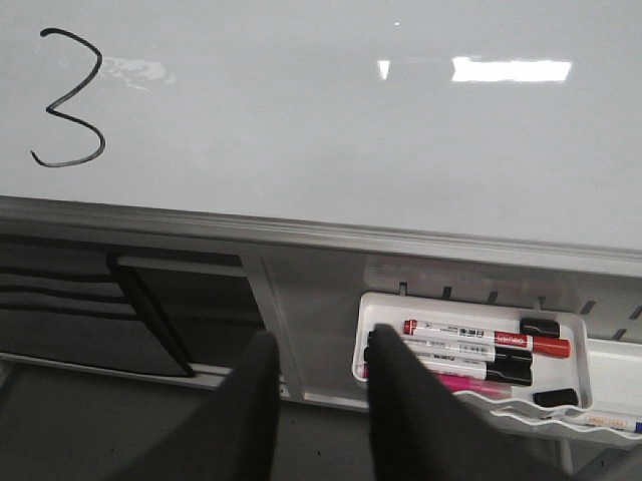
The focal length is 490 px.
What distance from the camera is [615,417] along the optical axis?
428 mm

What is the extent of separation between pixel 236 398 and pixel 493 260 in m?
0.281

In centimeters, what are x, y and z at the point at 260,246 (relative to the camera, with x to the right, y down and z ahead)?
(-4.9, 1.2, 36.7)

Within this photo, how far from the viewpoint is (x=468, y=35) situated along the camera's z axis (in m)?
0.293

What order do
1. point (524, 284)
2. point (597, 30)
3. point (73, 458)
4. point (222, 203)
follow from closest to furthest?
point (597, 30), point (222, 203), point (524, 284), point (73, 458)

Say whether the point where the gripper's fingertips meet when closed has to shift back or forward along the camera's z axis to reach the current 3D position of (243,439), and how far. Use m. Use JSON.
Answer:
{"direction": "back", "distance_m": 0.046}

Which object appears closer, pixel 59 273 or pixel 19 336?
pixel 59 273

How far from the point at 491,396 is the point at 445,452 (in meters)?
0.406

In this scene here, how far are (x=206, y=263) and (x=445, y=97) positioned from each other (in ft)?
0.913

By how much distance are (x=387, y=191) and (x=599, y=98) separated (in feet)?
0.446

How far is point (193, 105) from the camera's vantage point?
0.341m

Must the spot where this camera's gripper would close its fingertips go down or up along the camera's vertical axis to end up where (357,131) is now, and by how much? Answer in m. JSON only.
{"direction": "up", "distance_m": 0.097}

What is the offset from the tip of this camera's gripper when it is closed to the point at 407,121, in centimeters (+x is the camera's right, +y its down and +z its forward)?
(5.2, -10.2, 19.9)

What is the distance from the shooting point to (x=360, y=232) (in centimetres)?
34.5

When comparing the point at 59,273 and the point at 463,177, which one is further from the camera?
the point at 59,273

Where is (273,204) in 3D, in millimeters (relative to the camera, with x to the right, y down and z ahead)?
(-37, -18, 353)

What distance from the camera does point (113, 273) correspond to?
0.509 metres

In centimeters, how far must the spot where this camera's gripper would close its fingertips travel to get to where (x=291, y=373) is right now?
56.2

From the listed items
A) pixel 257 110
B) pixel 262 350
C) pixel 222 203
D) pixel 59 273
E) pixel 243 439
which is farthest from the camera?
pixel 59 273

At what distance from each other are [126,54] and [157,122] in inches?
1.91

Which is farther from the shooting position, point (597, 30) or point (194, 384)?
point (194, 384)

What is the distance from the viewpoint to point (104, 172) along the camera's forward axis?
371 millimetres

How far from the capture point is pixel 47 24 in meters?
0.343

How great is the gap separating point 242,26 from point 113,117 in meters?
0.117

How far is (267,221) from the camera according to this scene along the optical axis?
0.357 meters

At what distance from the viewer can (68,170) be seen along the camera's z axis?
37.6 centimetres

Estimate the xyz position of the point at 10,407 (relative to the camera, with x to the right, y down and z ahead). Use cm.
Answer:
(-74.2, 41.8, 116.6)
